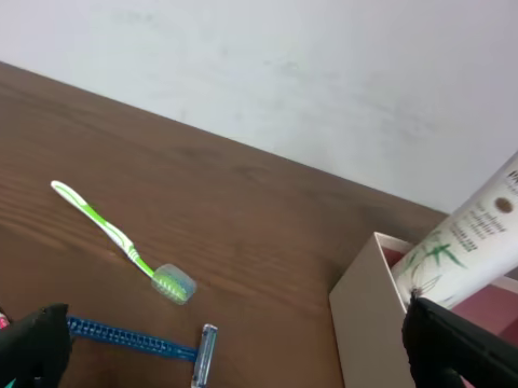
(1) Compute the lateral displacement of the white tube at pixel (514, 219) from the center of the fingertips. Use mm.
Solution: right by 178
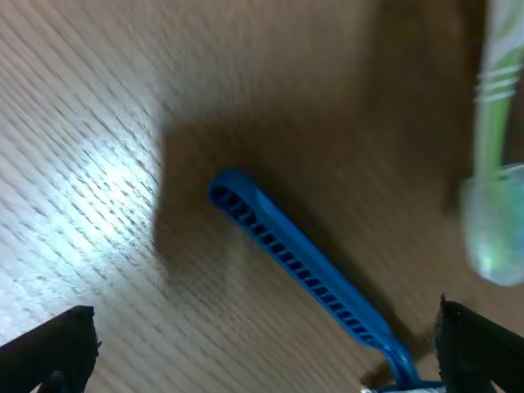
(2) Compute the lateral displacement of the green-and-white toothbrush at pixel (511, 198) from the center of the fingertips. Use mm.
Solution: right by 81
